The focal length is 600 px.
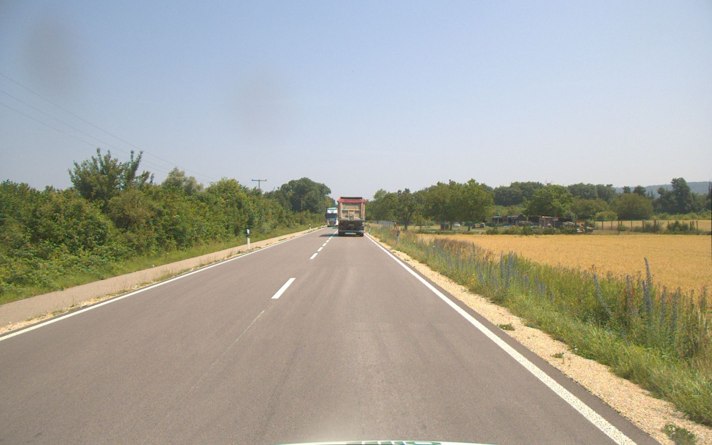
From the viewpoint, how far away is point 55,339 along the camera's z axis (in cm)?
828

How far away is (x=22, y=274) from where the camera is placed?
16.5 metres

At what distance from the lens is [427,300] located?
38.4 feet

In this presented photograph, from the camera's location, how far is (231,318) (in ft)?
30.9

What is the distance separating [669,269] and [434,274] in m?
10.4

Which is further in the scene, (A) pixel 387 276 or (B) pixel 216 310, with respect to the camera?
(A) pixel 387 276

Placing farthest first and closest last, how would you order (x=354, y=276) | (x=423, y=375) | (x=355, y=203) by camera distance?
1. (x=355, y=203)
2. (x=354, y=276)
3. (x=423, y=375)

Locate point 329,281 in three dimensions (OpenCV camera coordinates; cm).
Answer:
(-83, 151, 1519)

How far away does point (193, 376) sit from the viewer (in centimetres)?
597

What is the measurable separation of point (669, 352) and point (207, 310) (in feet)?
23.6

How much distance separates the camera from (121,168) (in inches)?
1560

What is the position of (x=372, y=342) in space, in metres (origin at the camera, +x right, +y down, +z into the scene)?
(0.14, 1.51, 7.67)

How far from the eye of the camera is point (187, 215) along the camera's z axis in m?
33.6

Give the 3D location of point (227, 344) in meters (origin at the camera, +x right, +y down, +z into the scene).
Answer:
(-1.66, 1.48, 7.40)

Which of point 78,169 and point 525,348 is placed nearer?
point 525,348

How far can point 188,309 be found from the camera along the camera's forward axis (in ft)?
35.0

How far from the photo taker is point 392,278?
1603 cm

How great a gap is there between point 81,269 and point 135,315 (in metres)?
12.1

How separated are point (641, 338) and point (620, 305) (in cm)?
111

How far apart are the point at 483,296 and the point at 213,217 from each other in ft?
101

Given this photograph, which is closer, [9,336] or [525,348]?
[525,348]

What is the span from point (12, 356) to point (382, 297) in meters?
6.76

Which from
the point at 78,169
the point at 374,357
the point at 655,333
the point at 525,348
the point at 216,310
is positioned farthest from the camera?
the point at 78,169
